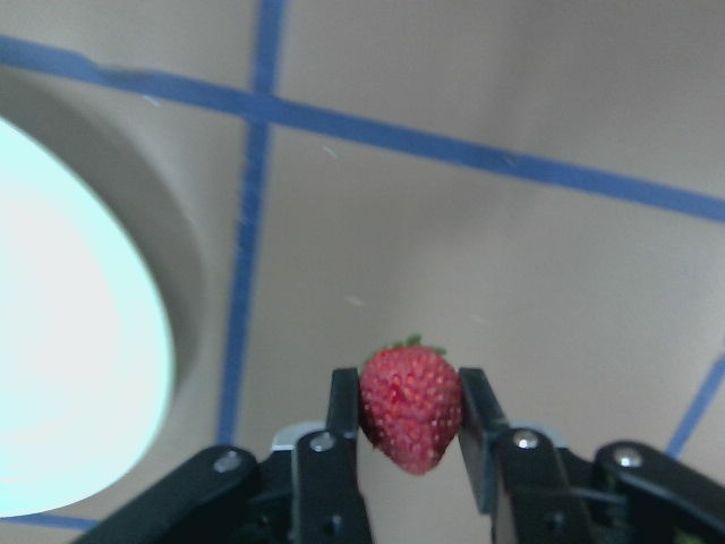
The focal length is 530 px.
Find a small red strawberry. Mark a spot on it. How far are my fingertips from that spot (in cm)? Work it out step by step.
Where the fingertips would meet: at (409, 399), depth ~ 15.9 cm
Small red strawberry: at (409, 384), depth ~ 14.1 cm
Forward = object depth - fingertip depth = 14.1 - 15.9 = -1.8 cm
Right of the fingertips ~ -0.1 cm
Down from the fingertips ~ -0.8 cm
Straight-line distance = sqrt(forward**2 + right**2 + down**2) = sqrt((-1.8)**2 + (-0.1)**2 + (-0.8)**2) = 2.0 cm
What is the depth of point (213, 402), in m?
0.248
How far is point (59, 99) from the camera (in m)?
0.186
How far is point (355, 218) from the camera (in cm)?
21.4
